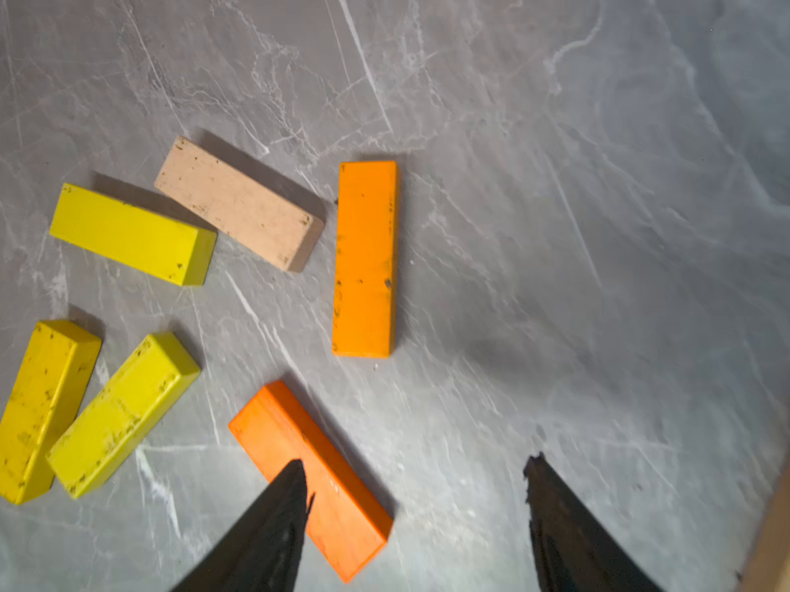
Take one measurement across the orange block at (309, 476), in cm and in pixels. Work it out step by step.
Actual span ≈ 9.0 cm
Edge pixels: (249, 401), (373, 557)
Span in the image = √((373 − 249)² + (557 − 401)²) = 199 px
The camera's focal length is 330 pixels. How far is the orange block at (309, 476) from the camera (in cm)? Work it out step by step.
Depth = focal length × actual span / span in the image = 330 × 9.0 / 199 = 14.9 cm
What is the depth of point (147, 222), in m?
0.180
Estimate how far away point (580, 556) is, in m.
0.065
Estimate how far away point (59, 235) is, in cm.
18.9
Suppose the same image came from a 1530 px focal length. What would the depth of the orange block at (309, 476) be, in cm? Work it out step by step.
Depth = focal length × actual span / span in the image = 1530 × 9.0 / 199 = 69.2 cm
